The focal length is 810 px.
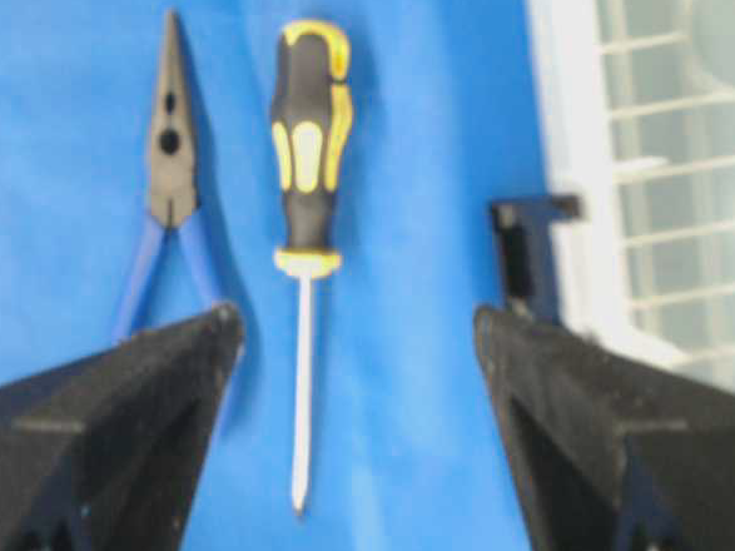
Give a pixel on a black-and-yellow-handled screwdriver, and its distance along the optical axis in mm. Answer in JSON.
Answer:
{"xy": [307, 162], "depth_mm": 282}

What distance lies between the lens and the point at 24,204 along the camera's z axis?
302mm

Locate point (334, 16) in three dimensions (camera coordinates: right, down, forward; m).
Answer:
(-0.012, -0.094, 0.296)

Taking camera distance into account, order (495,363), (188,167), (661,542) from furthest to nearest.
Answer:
(188,167) → (495,363) → (661,542)

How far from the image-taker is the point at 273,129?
0.28 meters

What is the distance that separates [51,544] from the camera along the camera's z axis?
0.271 feet

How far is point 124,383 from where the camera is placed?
106 millimetres

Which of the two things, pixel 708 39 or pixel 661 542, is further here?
pixel 708 39

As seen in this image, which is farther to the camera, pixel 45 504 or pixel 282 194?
pixel 282 194

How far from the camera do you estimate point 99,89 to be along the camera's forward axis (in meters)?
0.30

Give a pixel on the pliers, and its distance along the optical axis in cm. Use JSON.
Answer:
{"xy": [168, 174], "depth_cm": 29.3}

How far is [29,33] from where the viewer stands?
0.29m

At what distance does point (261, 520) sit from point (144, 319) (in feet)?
0.30

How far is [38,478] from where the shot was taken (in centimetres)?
7.9

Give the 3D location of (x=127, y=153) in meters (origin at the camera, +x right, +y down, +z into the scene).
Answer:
(-0.088, -0.045, 0.299)

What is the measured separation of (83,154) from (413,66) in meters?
0.12

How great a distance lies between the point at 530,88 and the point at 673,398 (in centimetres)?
21.6

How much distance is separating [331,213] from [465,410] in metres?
0.09

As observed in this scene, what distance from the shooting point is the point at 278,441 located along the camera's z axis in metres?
0.32
